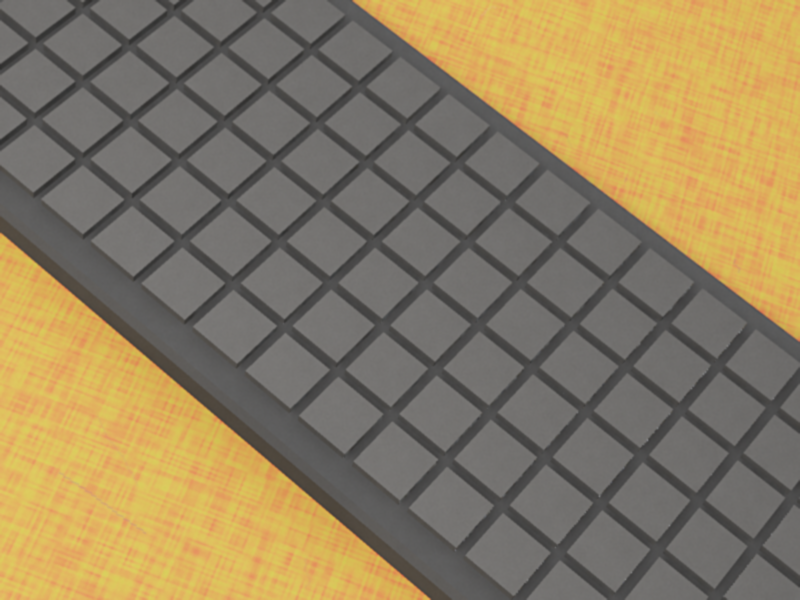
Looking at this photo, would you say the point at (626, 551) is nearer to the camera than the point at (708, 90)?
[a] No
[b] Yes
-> b
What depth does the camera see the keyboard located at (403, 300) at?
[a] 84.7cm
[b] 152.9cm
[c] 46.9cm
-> c
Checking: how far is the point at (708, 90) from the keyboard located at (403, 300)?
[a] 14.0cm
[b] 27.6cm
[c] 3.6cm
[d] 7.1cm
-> a
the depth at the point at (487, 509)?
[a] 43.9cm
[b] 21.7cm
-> a
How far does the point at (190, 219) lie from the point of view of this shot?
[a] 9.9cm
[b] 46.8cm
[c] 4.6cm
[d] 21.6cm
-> b
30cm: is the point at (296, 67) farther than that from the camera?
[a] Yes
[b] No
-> a
